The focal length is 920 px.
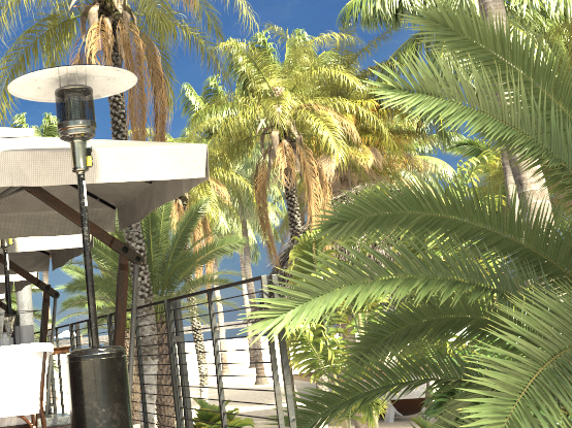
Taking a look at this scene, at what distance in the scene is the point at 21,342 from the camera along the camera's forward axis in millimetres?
5977

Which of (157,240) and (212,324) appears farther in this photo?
(157,240)

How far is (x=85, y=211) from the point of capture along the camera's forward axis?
4.75 m

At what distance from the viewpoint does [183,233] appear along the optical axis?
68.9 ft

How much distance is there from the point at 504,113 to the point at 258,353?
42716mm

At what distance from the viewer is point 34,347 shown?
5014 millimetres

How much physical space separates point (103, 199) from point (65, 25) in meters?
14.7

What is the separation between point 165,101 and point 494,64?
593 inches

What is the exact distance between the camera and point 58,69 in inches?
182

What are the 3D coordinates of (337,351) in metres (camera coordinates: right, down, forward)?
(0.75, 2.06, 14.11)

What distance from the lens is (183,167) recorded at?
5513 mm

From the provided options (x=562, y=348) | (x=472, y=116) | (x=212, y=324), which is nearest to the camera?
(x=562, y=348)

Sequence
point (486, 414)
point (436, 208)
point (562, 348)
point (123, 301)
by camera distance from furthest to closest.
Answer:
point (123, 301)
point (436, 208)
point (562, 348)
point (486, 414)

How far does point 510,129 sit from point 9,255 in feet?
24.5

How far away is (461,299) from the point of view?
20.4ft

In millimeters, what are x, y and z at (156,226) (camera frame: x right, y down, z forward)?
(-3016, 290, 21207)

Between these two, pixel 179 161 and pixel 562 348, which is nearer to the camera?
pixel 562 348

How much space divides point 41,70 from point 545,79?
2.88 metres

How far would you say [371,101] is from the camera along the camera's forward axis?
29376 millimetres

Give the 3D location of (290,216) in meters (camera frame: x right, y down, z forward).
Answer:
(0.10, 0.04, 22.61)

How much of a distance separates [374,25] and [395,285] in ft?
92.7

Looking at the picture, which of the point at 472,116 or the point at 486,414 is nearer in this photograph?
the point at 486,414

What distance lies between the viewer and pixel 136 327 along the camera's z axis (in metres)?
7.03
